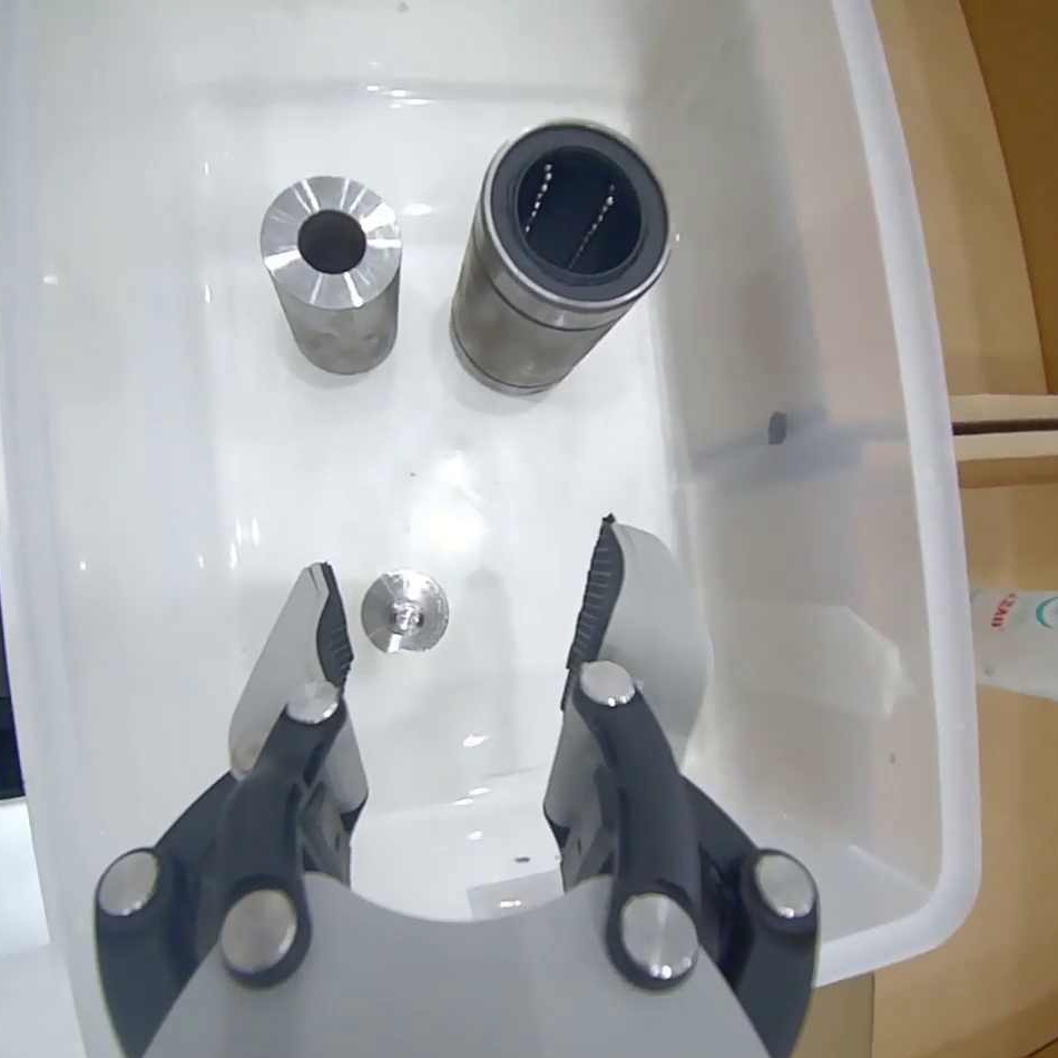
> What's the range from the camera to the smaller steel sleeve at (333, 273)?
about 150 mm
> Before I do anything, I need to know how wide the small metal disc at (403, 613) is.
about 31 mm
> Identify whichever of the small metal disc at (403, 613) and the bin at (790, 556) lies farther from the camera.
the small metal disc
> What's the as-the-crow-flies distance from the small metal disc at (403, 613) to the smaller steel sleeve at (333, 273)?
about 108 mm
